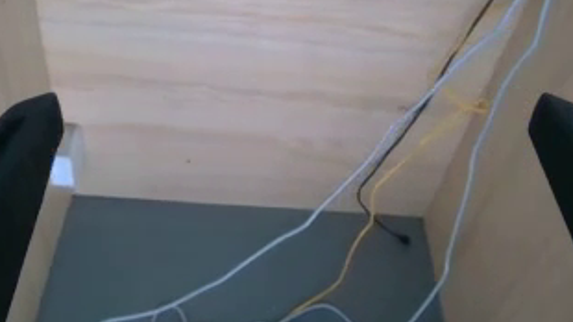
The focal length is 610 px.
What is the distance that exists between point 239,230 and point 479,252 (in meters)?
0.457

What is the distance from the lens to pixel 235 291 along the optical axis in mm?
1177

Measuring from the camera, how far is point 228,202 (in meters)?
1.294

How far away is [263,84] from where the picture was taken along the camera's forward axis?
1.074 m

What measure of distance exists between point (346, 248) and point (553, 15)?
0.589 meters

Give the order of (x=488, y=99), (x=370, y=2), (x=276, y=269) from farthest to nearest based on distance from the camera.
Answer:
(x=276, y=269) → (x=488, y=99) → (x=370, y=2)

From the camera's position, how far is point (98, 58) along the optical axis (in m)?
1.018

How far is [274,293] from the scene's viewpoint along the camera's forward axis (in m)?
1.188

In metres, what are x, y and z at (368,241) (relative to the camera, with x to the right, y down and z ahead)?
(0.165, 0.166, 1.281)

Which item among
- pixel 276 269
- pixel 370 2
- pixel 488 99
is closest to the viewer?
pixel 370 2

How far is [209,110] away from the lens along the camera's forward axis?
111.3 cm

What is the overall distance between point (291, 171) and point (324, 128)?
128mm

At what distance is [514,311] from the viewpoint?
973 millimetres

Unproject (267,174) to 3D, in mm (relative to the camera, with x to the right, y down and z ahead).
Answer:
(-40, 31, 1241)

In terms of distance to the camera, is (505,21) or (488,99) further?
(488,99)

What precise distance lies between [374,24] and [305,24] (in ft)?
0.358

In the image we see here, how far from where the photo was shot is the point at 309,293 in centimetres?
119.8

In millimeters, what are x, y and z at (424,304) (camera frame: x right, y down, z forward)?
(261, 276, 1216)

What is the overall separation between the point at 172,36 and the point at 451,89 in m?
0.483

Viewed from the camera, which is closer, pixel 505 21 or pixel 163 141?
pixel 505 21

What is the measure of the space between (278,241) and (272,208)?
81mm

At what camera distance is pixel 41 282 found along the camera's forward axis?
1.116 m

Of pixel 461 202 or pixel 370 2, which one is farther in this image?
pixel 461 202
